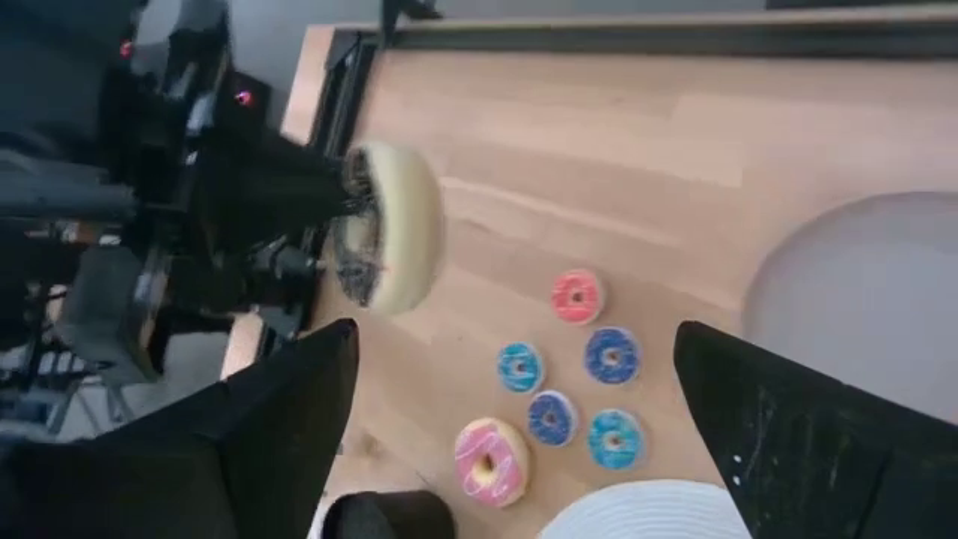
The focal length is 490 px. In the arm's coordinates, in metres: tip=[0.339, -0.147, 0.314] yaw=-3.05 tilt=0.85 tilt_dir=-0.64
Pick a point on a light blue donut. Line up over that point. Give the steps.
Light blue donut: at (520, 367)
Going straight down, the gripper lands at: (774, 350)
Error right in the picture: about -0.214 m
Error up in the picture: about -0.016 m
Picture right, in the arm's axes = (cos(yaw), sin(yaw)) = (cos(-3.05), sin(-3.05)) = (-0.996, -0.091)
Picture up, in the arm's axes = (-sin(yaw), cos(yaw)) = (0.091, -0.996)
Move = error right * picture right + error up * picture up = -0.214 * (-0.996, -0.091) + (-0.016) * (0.091, -0.996) = (0.212, 0.035) m
New position = tip + move = (0.339, -0.147) + (0.212, 0.035) = (0.551, -0.112) m
Distance to move = sqrt(0.212^2 + 0.035^2) = 0.215 m
Already lined up (within 0.02 m)? 0.215 >= 0.02, so no
